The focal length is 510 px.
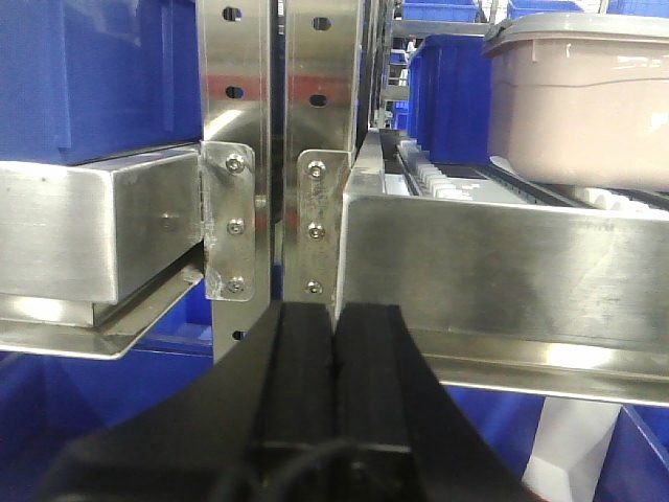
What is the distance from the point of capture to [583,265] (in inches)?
9.26

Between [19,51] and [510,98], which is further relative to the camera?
[510,98]

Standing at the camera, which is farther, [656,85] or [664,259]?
[656,85]

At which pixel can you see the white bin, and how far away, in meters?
(580, 99), 0.450 meters

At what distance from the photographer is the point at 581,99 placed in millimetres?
450

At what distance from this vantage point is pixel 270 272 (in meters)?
0.397

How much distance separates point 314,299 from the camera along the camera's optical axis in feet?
1.305

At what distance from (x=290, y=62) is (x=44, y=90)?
0.167 metres

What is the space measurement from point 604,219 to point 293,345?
0.188 meters

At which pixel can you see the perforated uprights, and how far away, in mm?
(305,128), 350 mm

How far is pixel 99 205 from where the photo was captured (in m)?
0.248

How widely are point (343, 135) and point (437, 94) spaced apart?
1.652ft

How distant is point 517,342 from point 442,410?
0.193 meters

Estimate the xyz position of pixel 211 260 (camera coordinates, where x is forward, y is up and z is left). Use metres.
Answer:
(0.395, -0.026, 0.084)

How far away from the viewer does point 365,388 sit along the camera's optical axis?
0.080 metres

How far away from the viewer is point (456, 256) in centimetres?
23.7

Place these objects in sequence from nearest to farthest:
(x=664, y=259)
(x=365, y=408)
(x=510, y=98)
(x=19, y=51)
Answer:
(x=365, y=408) → (x=664, y=259) → (x=19, y=51) → (x=510, y=98)

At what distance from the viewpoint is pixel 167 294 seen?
1.126ft

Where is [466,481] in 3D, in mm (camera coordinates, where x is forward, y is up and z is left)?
(60, -29, -17)
